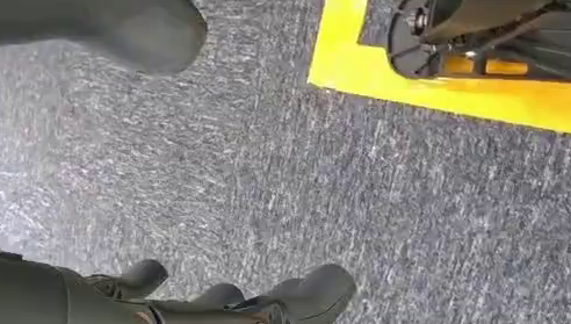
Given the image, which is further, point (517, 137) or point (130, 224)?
point (130, 224)

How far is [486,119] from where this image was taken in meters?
0.564

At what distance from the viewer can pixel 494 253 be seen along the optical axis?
55.6cm

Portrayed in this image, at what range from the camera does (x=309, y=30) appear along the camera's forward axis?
2.239 feet

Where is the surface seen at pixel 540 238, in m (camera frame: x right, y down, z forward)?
(0.252, 0.078, 0.535)

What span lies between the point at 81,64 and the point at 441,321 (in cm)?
77.2

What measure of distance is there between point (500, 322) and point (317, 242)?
228 millimetres

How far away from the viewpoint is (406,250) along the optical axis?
0.605 metres

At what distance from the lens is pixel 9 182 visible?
1.108m

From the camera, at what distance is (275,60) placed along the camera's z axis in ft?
2.327

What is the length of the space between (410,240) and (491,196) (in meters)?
0.100

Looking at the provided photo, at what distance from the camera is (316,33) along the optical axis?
67.6 centimetres

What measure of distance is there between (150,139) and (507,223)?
1.815ft

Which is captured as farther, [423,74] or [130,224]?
[130,224]

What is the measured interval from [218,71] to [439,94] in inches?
12.84

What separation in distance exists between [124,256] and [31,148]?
376 millimetres

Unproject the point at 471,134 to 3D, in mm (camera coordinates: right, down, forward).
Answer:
(195, -28, 571)

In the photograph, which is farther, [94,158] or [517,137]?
[94,158]

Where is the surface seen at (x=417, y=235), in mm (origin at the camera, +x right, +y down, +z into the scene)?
(149, 86, 600)

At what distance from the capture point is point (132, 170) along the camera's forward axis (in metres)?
0.867

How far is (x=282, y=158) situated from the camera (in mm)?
700
